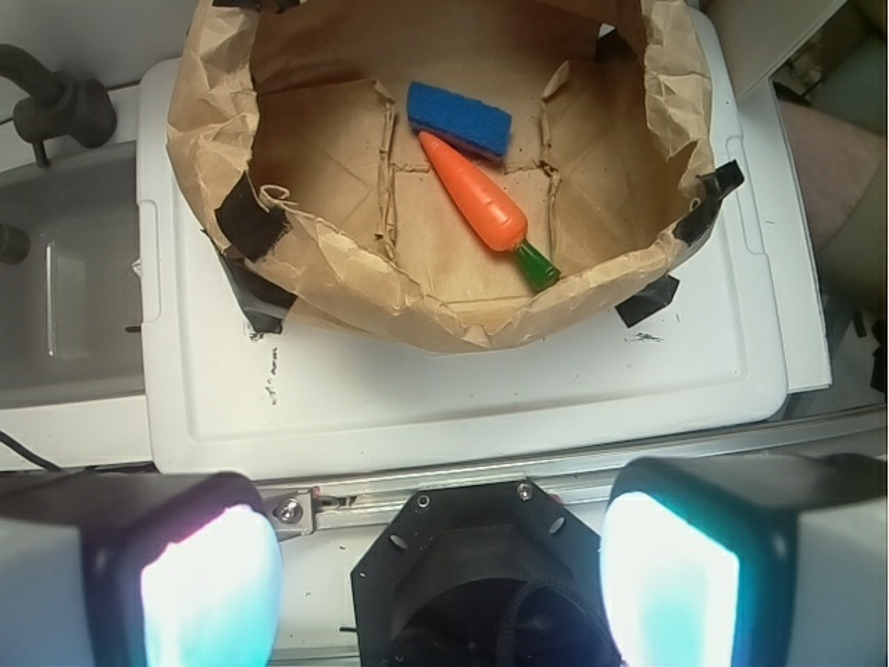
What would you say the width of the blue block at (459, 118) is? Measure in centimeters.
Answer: 3.0 centimeters
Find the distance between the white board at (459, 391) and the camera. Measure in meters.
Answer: 0.285 meters
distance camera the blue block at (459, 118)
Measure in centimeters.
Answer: 28.0 centimeters
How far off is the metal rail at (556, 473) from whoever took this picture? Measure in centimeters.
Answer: 27.5 centimeters
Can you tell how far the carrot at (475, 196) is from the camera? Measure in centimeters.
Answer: 27.7 centimeters
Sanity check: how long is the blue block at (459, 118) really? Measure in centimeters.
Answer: 6.7 centimeters
